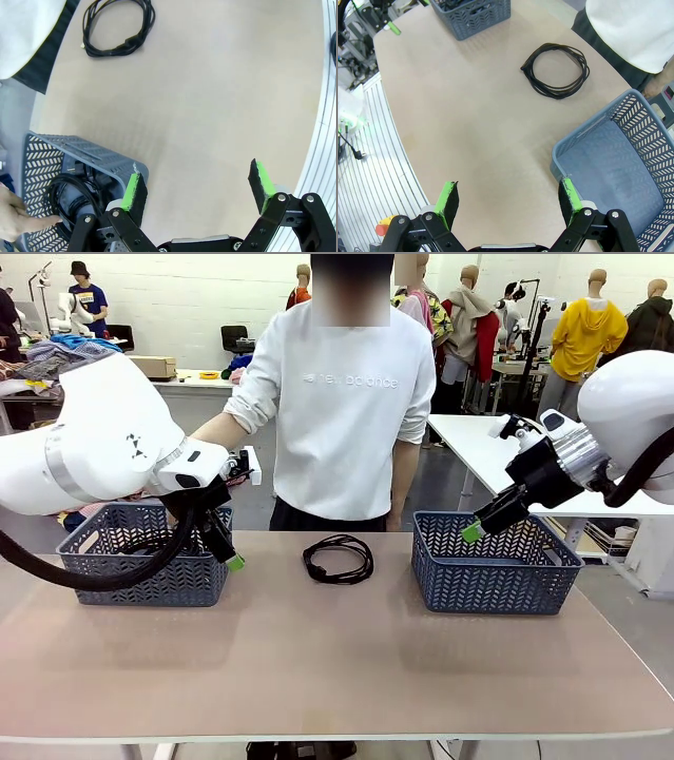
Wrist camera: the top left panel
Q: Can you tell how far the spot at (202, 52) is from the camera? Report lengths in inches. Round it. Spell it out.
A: Thirteen inches
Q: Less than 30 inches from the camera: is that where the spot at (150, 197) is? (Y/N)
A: Y
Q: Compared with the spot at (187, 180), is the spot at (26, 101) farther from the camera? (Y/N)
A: Y
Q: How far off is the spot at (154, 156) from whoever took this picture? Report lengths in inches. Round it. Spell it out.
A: Fourteen inches
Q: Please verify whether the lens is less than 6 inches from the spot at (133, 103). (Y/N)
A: N
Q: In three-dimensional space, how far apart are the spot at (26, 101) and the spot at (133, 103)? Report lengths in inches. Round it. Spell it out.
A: Seventy-four inches
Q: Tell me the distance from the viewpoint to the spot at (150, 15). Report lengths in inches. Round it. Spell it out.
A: Fourteen inches
